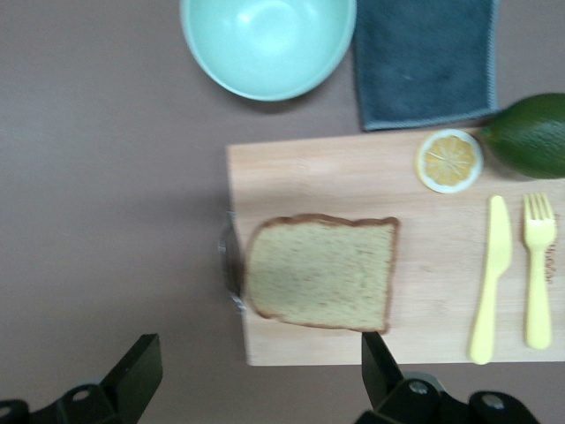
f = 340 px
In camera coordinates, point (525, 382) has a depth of 14.0 in.
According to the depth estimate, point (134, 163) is 13.7 in from the camera.
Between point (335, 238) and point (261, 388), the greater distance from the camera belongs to point (261, 388).
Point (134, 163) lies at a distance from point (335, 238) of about 8.5 in.
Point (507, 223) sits 12.6 in from the camera.
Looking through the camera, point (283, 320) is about 13.5 in away.
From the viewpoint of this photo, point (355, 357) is 14.3 in away.
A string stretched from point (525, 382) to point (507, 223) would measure 7.0 in.
